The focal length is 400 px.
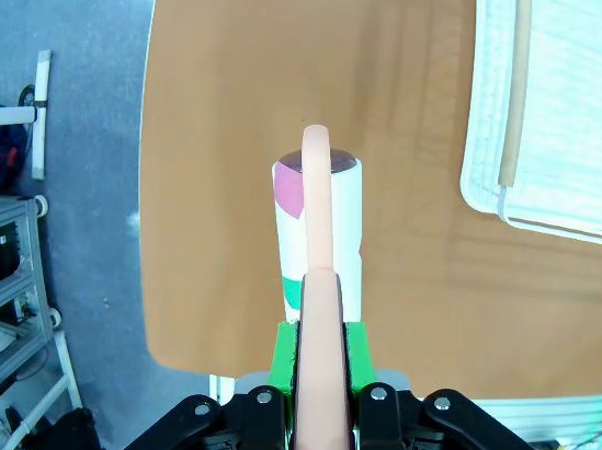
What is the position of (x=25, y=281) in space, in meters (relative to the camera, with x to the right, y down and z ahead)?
(-1.111, 0.216, 1.321)

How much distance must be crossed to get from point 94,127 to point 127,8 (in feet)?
1.502

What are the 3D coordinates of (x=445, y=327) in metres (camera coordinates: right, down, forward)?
(0.182, 0.129, 0.466)

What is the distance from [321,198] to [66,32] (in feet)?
5.265

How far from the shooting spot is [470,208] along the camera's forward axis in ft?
1.412

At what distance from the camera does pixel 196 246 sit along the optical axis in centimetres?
47.0

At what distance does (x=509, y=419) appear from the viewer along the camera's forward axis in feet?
1.933

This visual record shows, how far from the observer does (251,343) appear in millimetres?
493

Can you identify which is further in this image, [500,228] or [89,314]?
[89,314]

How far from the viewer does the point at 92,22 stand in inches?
48.01

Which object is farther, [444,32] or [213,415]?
[444,32]

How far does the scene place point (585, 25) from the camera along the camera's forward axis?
357 mm

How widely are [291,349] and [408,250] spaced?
348 millimetres

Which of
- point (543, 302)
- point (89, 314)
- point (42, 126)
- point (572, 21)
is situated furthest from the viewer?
point (89, 314)

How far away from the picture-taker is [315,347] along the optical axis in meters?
0.120

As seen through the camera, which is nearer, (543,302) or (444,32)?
(444,32)

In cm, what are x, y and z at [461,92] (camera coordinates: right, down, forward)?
(17.7, -15.0, 40.3)

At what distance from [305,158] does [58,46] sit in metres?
1.601

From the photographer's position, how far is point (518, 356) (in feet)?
1.531

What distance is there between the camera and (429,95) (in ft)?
1.336

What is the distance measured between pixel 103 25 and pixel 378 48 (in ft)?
4.206

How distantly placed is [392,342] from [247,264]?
20.5 centimetres

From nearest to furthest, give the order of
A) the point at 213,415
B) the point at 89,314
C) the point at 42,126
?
the point at 213,415 < the point at 42,126 < the point at 89,314
